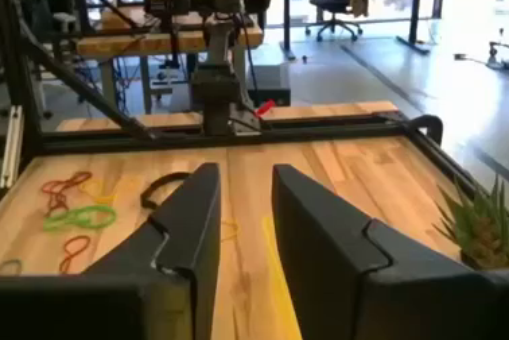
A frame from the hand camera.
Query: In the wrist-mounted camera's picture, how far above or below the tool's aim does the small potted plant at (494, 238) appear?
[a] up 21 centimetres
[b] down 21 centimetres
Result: b
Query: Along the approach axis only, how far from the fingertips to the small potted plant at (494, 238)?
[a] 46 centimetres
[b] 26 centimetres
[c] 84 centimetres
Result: b
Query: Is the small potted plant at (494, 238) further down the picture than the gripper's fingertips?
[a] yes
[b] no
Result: a
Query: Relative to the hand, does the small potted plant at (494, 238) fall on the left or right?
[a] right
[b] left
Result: a
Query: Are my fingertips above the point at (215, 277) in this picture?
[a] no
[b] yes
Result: b
